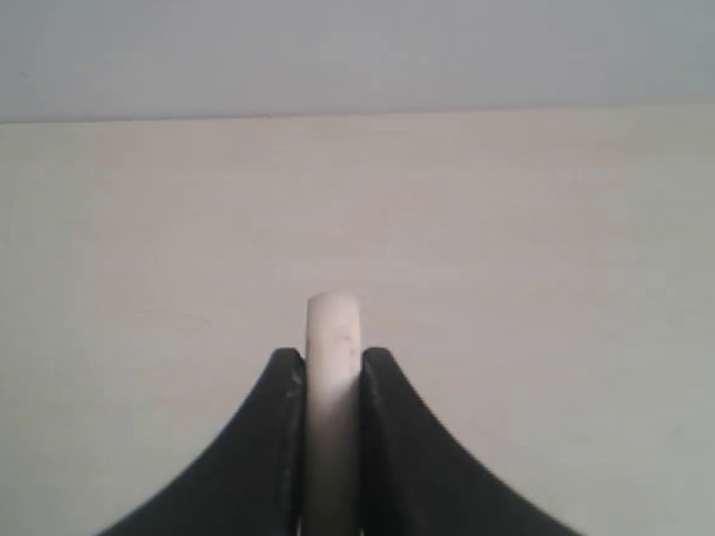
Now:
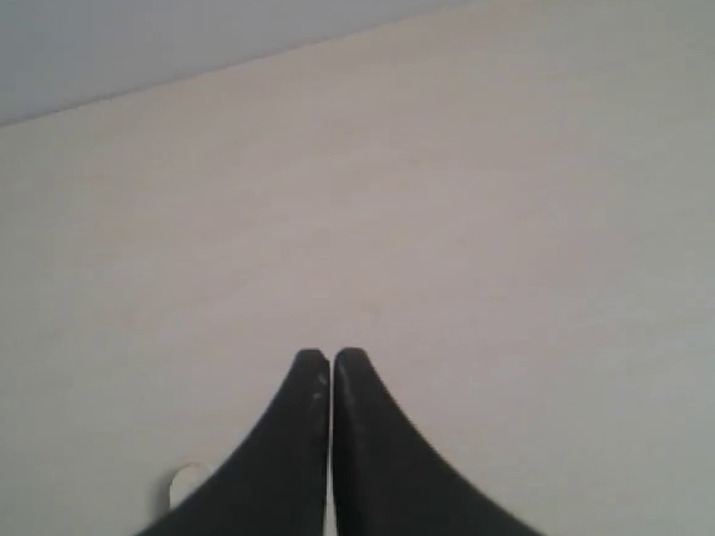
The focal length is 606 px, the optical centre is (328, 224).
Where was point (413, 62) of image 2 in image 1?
[625, 160]
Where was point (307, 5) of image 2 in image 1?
[510, 67]
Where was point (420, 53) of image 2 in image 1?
[636, 150]
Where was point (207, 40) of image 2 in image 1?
[377, 83]
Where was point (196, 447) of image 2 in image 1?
out of view
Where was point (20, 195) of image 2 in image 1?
[129, 220]
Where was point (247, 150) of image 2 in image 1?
[401, 230]
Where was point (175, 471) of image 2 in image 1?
out of view
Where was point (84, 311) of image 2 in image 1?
[185, 395]
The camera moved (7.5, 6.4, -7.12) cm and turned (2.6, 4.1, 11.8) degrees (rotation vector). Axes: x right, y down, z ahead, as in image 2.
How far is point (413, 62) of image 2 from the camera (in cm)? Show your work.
In image 1: (625, 160)
Lens distortion: small
Corrected for the turn = (625, 160) rotated by (-2.6, -4.1, -11.8) degrees = (556, 136)
Shift in x = 556 - 413 = 143 px
Pixels from centre = 556 - 328 = 228 px
Depth = (focal length × move right - pixels from centre × move ahead) / shift = (606 × 7.5 - 228 × (-7.12)) / 143 = (4545 - (-1623.36)) / 143 = 6168.36 / 143 = 43.1 cm
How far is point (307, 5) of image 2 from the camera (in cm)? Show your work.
In image 1: (510, 67)
Lens distortion: small
Corrected for the turn = (510, 67) rotated by (-2.6, -4.1, -11.8) degrees = (430, 70)
Shift in x = 430 - 307 = 123 px
Pixels from centre = 430 - 328 = 102 px
Depth = (focal length × move right - pixels from centre × move ahead) / shift = (606 × 7.5 - 102 × (-7.12)) / 123 = (4545 - (-726.24)) / 123 = 5271.24 / 123 = 42.9 cm
